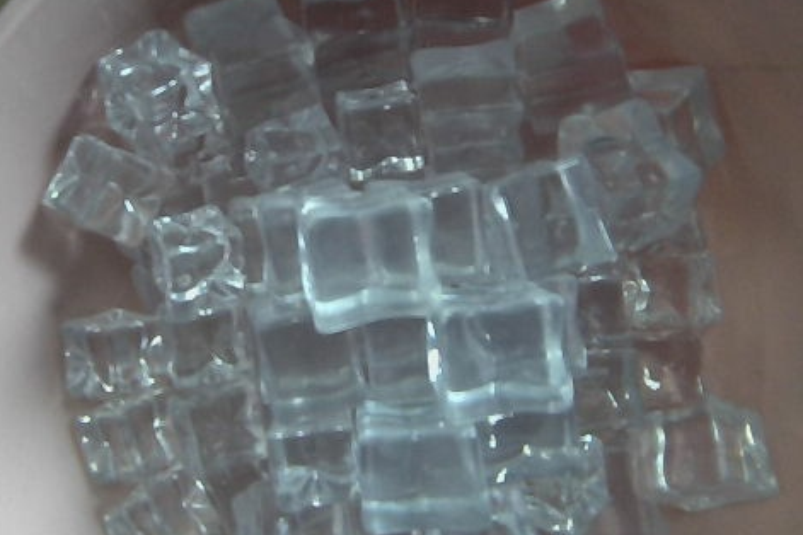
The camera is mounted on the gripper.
1. When the ice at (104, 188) is dragged toward the photo's centre, which side of it trails, left or right?
left
2. With 12 o'clock as straight ahead, which is closer to the direction of the ice for a viewer at the camera looking where it looks: 3 o'clock or 9 o'clock?
9 o'clock
